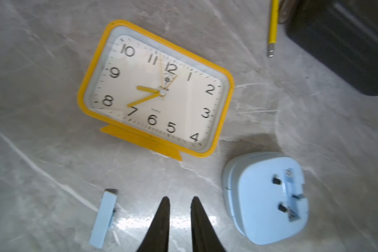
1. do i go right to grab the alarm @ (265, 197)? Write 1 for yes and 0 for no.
1
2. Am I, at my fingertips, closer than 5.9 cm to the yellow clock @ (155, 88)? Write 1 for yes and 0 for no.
0
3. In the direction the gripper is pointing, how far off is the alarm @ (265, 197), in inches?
1.9 in
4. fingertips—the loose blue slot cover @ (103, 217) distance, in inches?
5.0 in
